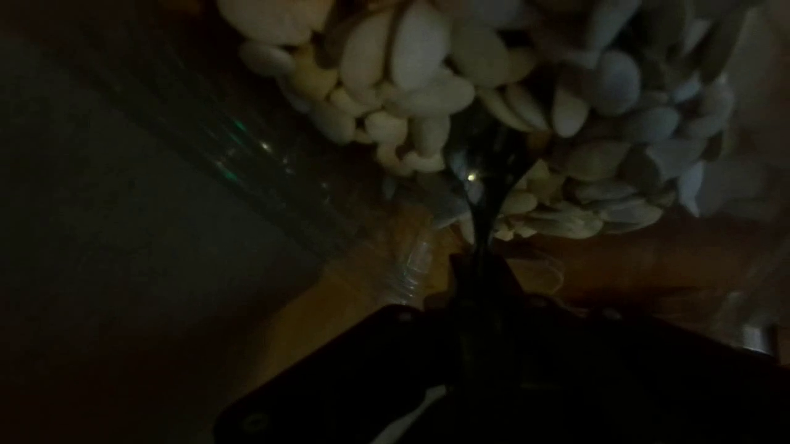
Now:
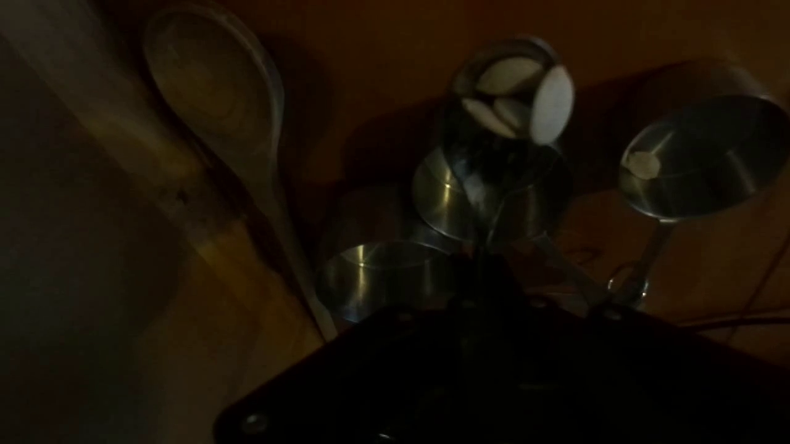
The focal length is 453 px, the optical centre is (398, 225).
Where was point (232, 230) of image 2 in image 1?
hidden
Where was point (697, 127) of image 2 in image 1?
out of view
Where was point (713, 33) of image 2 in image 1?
out of view
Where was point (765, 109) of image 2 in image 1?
out of view
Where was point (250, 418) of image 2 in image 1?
on the gripper
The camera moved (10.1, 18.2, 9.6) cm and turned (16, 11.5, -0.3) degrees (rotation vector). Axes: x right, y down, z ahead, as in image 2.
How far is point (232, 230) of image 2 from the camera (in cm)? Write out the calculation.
Same point in image 1: hidden, so can't triangulate
Estimated depth ~ 27.1 cm
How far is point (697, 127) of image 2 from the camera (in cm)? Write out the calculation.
Same point in image 1: out of view, so can't triangulate
Estimated depth ~ 18.8 cm
